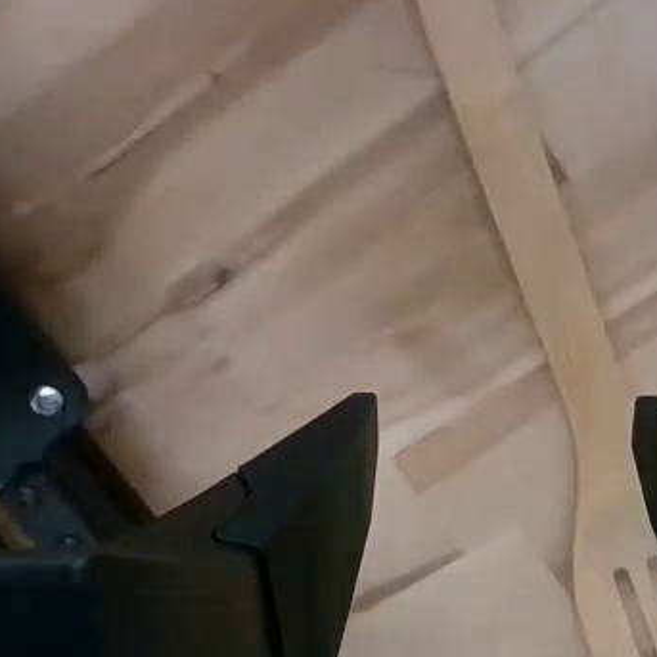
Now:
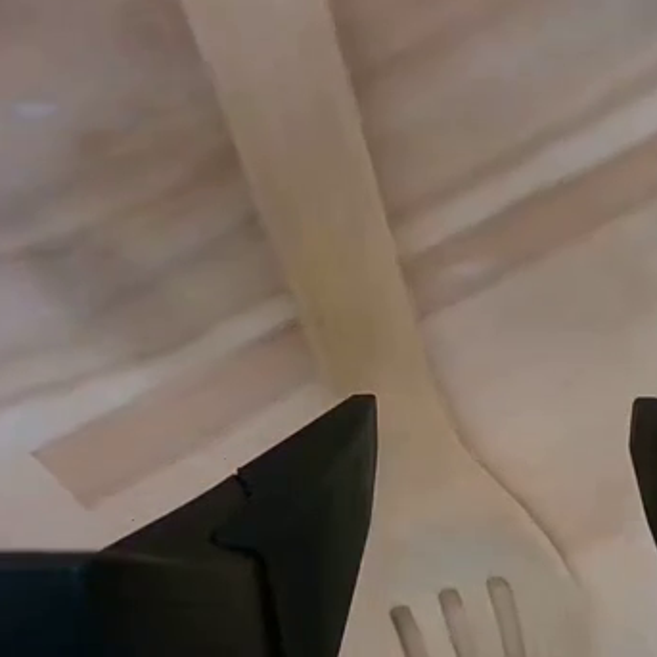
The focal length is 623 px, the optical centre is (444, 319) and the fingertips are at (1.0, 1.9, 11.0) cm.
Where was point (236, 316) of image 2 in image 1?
[508, 364]
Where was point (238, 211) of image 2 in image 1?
[511, 301]
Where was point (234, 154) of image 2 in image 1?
[510, 267]
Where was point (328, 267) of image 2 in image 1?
[563, 329]
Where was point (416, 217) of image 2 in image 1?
[613, 296]
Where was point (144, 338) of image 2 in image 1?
[456, 382]
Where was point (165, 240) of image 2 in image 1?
[470, 322]
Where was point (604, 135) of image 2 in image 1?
out of view
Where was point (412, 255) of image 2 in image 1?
[612, 319]
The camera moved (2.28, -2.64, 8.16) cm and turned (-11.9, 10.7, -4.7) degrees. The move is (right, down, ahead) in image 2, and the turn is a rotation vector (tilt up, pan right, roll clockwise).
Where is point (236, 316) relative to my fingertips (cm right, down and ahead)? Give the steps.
In image 1: (508, 364)
Lens distortion: small
With the camera's turn undone = (508, 364) rotated by (11.9, -10.7, 4.7) degrees = (392, 234)
Disparity in x = 392 - 236 = 156 px
Pixels from centre = 392 - 444 = -52 px
Depth = (focal length * move right - pixels from centre * move ahead) / disparity = (623 * 2.28 - (-52) * 8.16) / 156 = (1420.44 - (-424.32)) / 156 = 1844.76 / 156 = 11.8 cm
Right of the camera = (x - centre x) * depth / focal length = (236 - 444) * 11.8 / 623 = -3.9 cm
Down from the camera = (y - centre y) * depth / focal length = (316 - 319) * 11.8 / 623 = -0.1 cm
Offset = (right, down, depth) - fingertips = (-3.9, -0.1, 11.8) - (1.0, 1.9, 11.0) = (-4.9, -2.0, 0.8) cm
Between the fingers? maybe
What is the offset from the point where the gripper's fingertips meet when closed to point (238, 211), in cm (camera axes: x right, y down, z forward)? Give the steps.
In image 1: (511, 301)
Lens distortion: small
With the camera's turn undone = (511, 301) rotated by (11.9, -10.7, 4.7) degrees = (401, 170)
Disparity in x = 401 - 238 = 163 px
Pixels from centre = 401 - 444 = -43 px
Depth = (focal length * move right - pixels from centre * move ahead) / disparity = (623 * 2.28 - (-43) * 8.16) / 163 = (1420.44 - (-350.88)) / 163 = 1771.32 / 163 = 10.9 cm
Right of the camera = (x - centre x) * depth / focal length = (238 - 444) * 10.9 / 623 = -3.6 cm
Down from the camera = (y - centre y) * depth / focal length = (211 - 319) * 10.9 / 623 = -1.9 cm
Offset = (right, down, depth) - fingertips = (-3.6, -1.9, 10.9) - (1.0, 1.9, 11.0) = (-4.6, -3.8, -0.1) cm
Between the fingers? no
